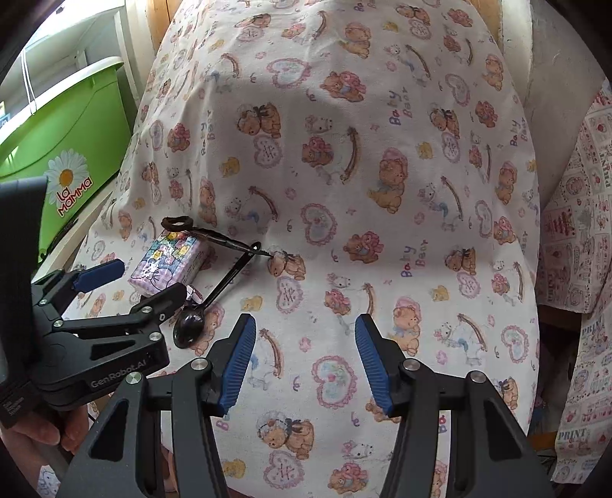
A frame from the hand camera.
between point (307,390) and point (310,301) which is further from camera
Point (310,301)
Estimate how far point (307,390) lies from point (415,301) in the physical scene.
10.8 centimetres
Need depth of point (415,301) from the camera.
17.4 centimetres
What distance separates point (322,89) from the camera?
13.4 centimetres
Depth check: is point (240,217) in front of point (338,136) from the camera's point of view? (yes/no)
No
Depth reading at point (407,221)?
17.2 centimetres
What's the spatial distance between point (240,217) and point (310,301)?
9.6 centimetres
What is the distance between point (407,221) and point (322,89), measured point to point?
11.9 centimetres
